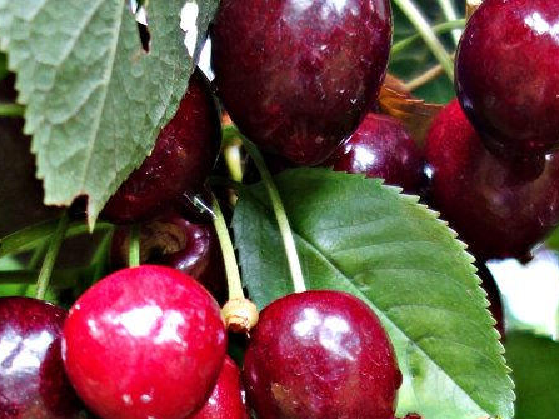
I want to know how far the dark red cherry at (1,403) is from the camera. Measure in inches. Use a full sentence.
The camera is separated from the dark red cherry at (1,403) by 8.0in.
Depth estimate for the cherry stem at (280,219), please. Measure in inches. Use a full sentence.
From the viewpoint of this photo, the cherry stem at (280,219) is 8.7in away.
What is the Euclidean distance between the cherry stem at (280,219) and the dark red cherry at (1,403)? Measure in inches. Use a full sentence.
The 3D distance between the cherry stem at (280,219) and the dark red cherry at (1,403) comes to 1.7in.
